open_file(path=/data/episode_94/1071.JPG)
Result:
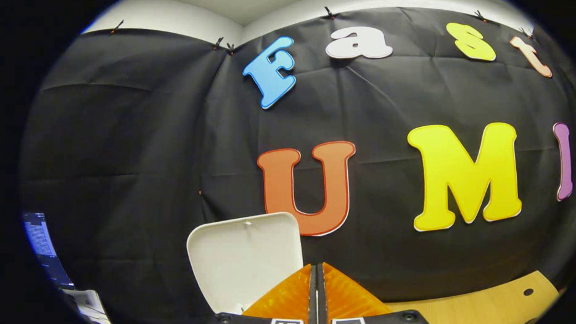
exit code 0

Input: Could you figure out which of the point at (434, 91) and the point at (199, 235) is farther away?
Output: point at (434, 91)
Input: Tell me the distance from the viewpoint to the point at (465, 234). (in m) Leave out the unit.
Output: 0.310
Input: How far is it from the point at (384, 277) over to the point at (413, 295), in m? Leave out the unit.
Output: 0.139
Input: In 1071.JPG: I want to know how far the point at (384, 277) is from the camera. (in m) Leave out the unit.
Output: 0.396
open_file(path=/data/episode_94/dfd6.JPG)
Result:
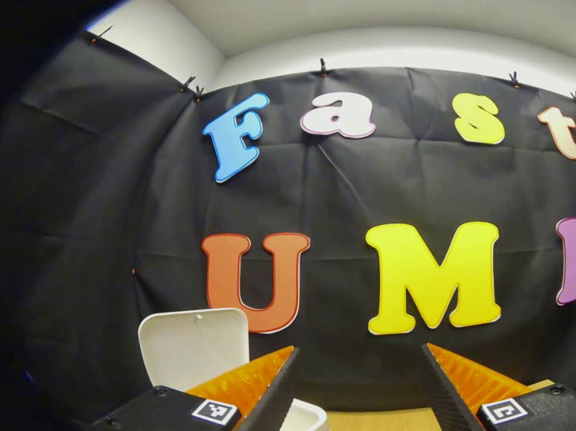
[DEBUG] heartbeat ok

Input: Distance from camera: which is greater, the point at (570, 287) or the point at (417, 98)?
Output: point at (417, 98)
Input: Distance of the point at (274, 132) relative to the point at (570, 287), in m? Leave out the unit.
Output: 1.074
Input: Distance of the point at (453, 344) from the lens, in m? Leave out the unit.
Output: 0.428
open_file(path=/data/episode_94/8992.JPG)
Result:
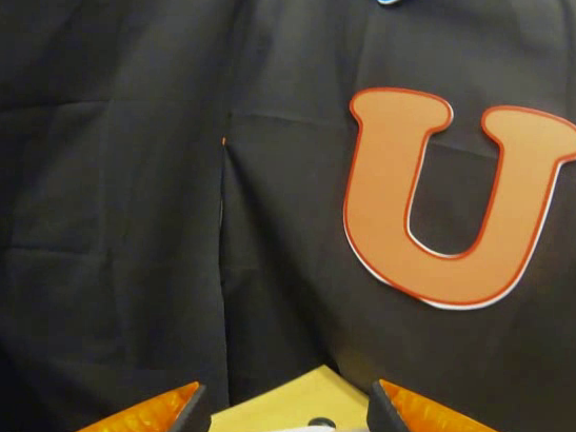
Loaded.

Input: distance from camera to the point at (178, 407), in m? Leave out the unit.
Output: 0.110
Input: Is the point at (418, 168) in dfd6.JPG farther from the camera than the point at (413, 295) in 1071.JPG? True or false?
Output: True
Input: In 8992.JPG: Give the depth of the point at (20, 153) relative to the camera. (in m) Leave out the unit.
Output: 0.533
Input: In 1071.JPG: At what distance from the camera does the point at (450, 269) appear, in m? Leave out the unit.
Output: 0.310
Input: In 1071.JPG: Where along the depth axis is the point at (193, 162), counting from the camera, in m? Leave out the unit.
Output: 0.758
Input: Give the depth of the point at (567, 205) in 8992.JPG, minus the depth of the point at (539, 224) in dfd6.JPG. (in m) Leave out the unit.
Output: -0.179
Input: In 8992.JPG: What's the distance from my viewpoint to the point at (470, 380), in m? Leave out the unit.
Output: 0.308
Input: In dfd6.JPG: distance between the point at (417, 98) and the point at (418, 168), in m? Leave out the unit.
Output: 0.349
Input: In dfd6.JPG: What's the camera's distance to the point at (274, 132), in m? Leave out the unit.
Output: 0.818
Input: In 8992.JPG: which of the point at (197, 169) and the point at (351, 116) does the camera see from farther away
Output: point at (197, 169)
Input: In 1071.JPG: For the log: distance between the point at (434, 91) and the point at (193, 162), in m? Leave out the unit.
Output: 0.902
